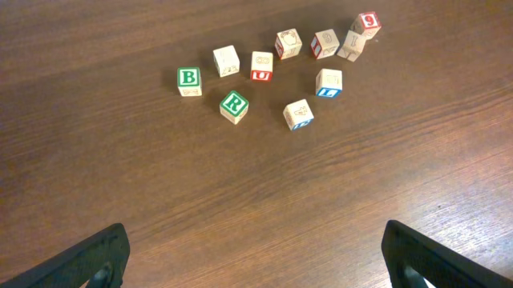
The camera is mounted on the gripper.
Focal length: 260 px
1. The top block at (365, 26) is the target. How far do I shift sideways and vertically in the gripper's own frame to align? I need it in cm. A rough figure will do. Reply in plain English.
You'd move 17 centimetres right and 6 centimetres up.
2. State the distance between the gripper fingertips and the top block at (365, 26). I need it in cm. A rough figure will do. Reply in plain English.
42 centimetres in a straight line.
